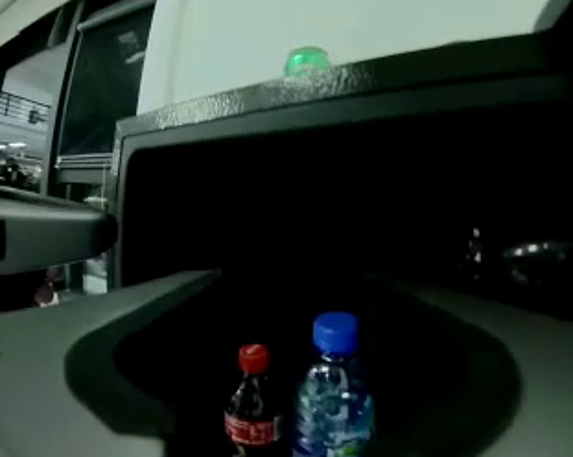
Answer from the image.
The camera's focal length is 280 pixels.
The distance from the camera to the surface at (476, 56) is 8.8 centimetres.
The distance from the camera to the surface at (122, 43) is 101.7 centimetres.
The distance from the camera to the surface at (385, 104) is 11.3 centimetres.
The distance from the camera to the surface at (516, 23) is 38.4 centimetres.
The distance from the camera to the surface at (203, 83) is 62.1 centimetres.
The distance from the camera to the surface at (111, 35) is 103.7 centimetres.
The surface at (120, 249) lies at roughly 23.6 centimetres from the camera.
